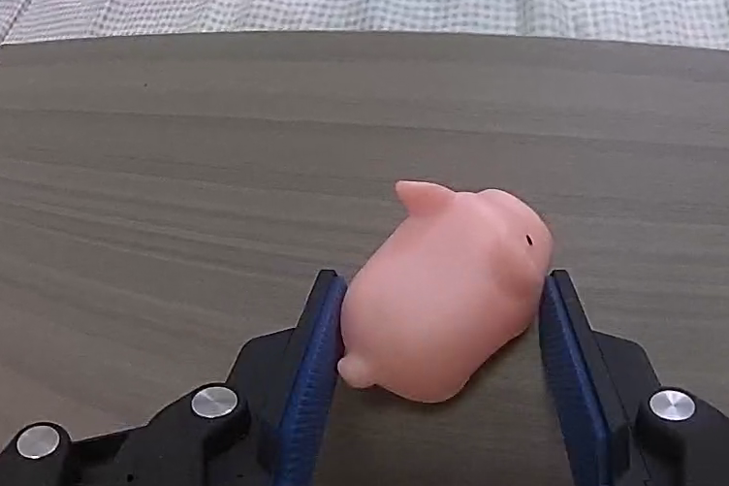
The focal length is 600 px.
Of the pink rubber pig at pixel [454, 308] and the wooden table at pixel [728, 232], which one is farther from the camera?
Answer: the wooden table
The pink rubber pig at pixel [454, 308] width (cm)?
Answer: 3.6 cm
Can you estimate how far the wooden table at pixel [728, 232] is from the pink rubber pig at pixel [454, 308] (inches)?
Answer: 2.8 in
